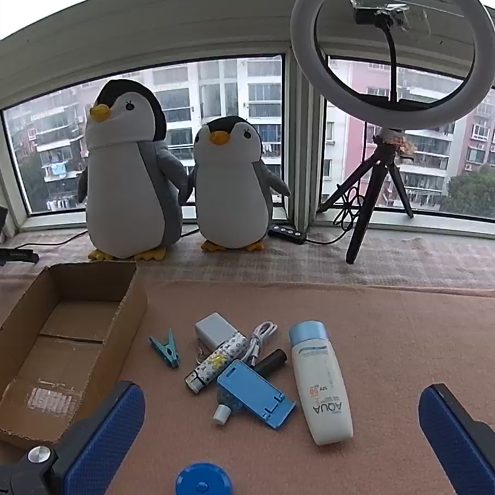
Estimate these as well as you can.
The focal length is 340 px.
Operator: gripper aperture needed for the white AQUA bottle at [319, 380]?
(1) 46 millimeters (2) 26 millimeters (3) 84 millimeters (4) 14 millimeters
Robot: 1
Operator: i need the depth for the white AQUA bottle at [319, 380]
(1) 90 millimeters (2) 322 millimeters (3) 170 millimeters
Robot: 2
Operator: How much distance separates the camera from the teal clothespin at [168, 351]?
(1) 771 millimeters (2) 3340 millimeters (3) 1605 millimeters (4) 370 millimeters
Robot: 4
